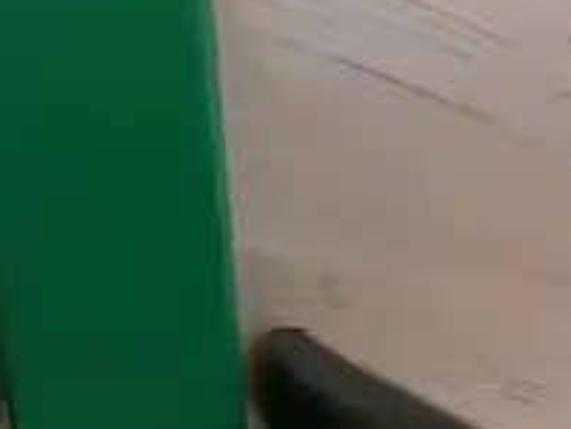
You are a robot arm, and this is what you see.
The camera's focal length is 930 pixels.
> How far away does the spot at pixel (189,104) sit from the point where this was shot?
(A) 8.4 centimeters (B) 14.8 centimeters
(A) 8.4 centimeters
> Tell me the distance from the viewpoint to the green block at (98,250).
(A) 5.6 centimeters (B) 8.6 centimeters
(B) 8.6 centimeters
> How far away from the viewer does the spot at pixel (224,373) sit?
(A) 9.2 centimeters (B) 17.5 centimeters
(A) 9.2 centimeters
> how far between the spot at pixel (189,104) and the green block at (98,250)
Measure in cm.
1.6 centimeters.
> how far is the spot at pixel (406,173) from the spot at pixel (224,373) in real life
(A) 8.3 centimeters (B) 1.7 centimeters (C) 4.9 centimeters (D) 2.9 centimeters
(D) 2.9 centimeters
> Give me the depth of the spot at pixel (552,44).
(A) 10.2 centimeters (B) 6.3 centimeters (C) 27.0 centimeters (D) 16.6 centimeters
(A) 10.2 centimeters
